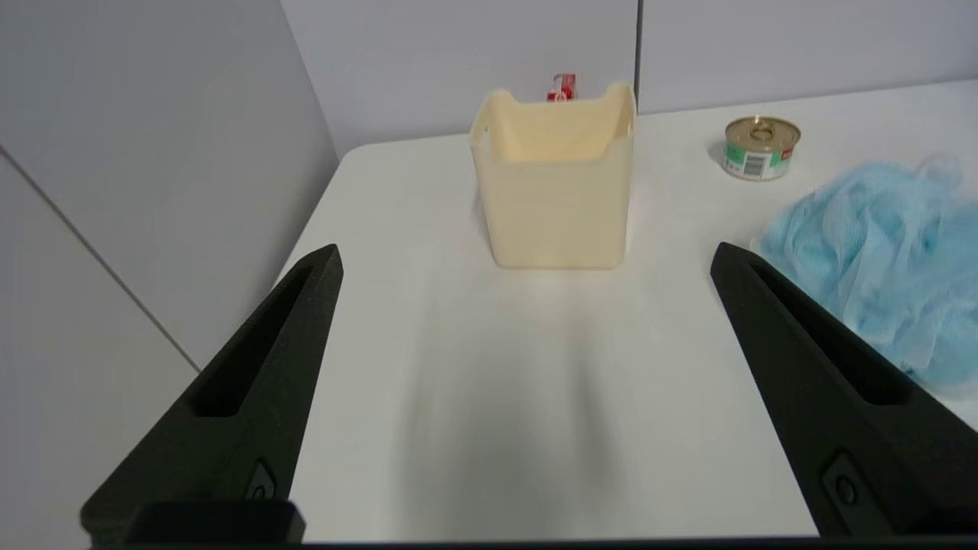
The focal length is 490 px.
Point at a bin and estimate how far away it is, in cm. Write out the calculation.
Pixel: (552, 147)
Edge pixels: (552, 102), (552, 268)
Size in the image = 268 − 102 = 166 px
True size ≈ 13.7 cm
Depth = focal length × true size ÷ size in the image = 490 × 13.7 ÷ 166 = 40.4 cm
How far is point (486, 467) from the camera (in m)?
0.296
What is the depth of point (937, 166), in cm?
26.6
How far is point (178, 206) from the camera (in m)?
0.358
